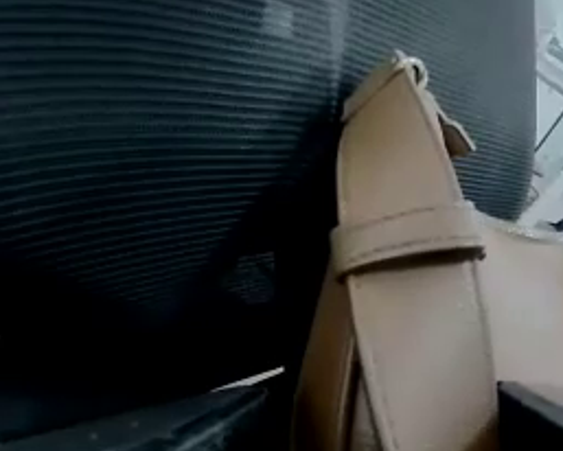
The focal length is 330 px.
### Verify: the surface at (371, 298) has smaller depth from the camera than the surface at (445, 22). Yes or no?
Yes.

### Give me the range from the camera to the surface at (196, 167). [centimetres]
12.8 centimetres.

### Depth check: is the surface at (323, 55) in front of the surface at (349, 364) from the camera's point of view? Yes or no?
No.

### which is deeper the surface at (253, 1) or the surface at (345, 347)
The surface at (253, 1).

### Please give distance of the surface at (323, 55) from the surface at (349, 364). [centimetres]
12.7 centimetres.

